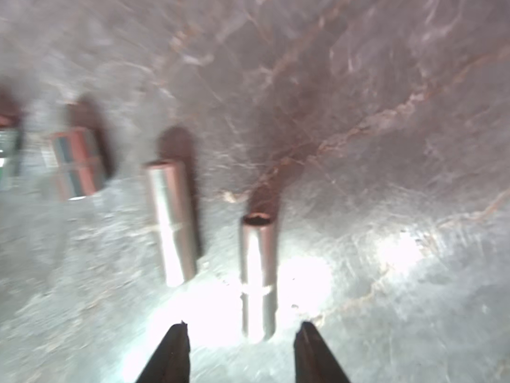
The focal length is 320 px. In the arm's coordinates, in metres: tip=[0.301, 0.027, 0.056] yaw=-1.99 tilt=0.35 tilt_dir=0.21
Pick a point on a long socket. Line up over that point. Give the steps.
Long socket: at (258, 273)
Spot straight below the gripper: (255, 285)
Gap right in the picture ≈ 0.001 m
Gap up in the picture ≈ 0.006 m
Picture right, in the arm's axes = (cos(yaw), sin(yaw)) = (cos(-1.99), sin(-1.99)) = (-0.407, -0.913)
Picture up, in the arm's axes = (-sin(yaw), cos(yaw)) = (0.913, -0.407)
Move = gap right × picture right + gap up × picture up = 0.001 × (-0.407, -0.913) + 0.006 × (0.913, -0.407) = (0.005, -0.003) m
New position = tip + move = (0.301, 0.027) + (0.005, -0.003) = (0.306, 0.024) m
Length of the move = √(0.005² + (-0.003)²) = 0.006 m
Lined up before the move (within 0.02 m)? 0.006 < 0.02, so yes
